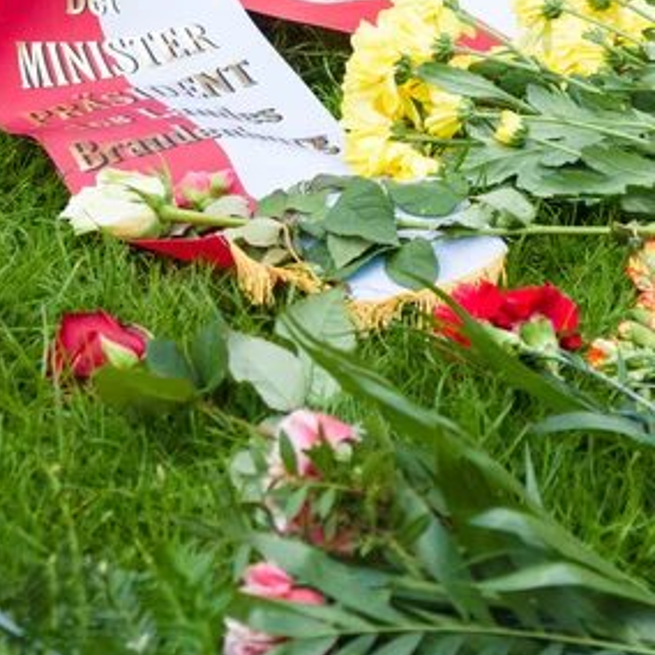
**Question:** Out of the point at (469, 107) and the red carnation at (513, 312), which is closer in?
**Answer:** red carnation at (513, 312)

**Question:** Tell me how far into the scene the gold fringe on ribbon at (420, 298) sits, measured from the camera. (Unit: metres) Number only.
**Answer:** 1.284

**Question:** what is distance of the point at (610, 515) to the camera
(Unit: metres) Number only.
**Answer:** 1.149

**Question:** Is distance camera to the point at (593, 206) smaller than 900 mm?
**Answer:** Nope.

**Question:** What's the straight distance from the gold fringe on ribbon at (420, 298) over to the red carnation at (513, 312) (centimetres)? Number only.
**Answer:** 7.8

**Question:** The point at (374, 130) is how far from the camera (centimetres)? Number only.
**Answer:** 142.9

